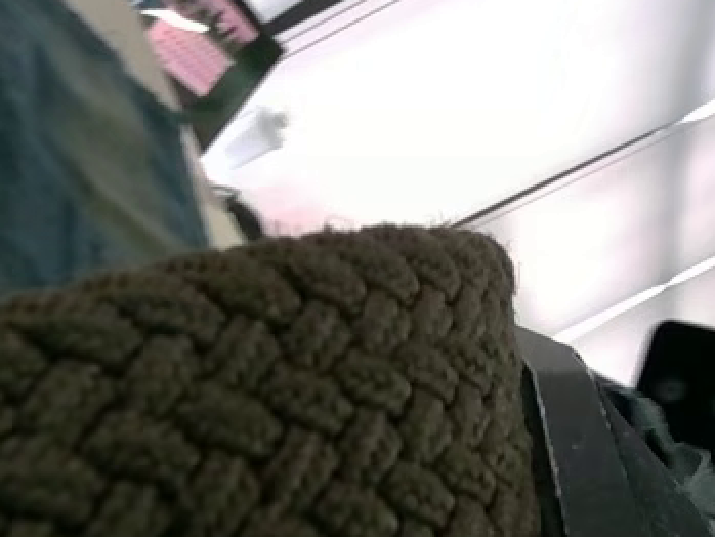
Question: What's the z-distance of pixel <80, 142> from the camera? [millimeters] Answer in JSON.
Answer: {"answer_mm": 437}

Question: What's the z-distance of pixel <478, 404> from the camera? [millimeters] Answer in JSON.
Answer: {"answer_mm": 64}

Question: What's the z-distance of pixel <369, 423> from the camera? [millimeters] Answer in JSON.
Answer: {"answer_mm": 60}

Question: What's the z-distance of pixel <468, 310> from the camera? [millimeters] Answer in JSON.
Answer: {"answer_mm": 68}

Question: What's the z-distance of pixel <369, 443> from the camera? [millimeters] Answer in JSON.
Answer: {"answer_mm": 59}

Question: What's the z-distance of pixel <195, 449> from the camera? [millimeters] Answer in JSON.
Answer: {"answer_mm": 58}

